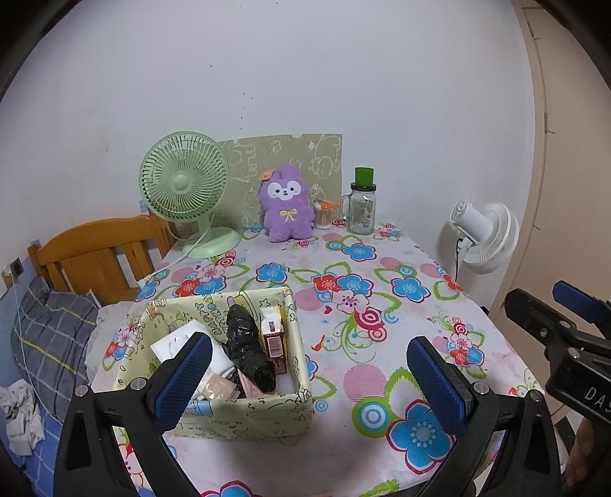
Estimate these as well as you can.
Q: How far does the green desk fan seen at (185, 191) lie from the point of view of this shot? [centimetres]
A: around 44.1 cm
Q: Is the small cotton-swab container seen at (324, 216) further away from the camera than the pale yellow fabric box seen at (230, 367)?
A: yes
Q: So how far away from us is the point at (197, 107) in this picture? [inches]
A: around 20.5 in
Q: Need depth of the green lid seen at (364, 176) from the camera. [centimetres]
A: around 58.4 cm
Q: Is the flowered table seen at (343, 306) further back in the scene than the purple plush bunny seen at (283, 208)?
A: no
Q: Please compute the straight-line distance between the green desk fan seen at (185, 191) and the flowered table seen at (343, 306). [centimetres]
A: around 40.1 cm
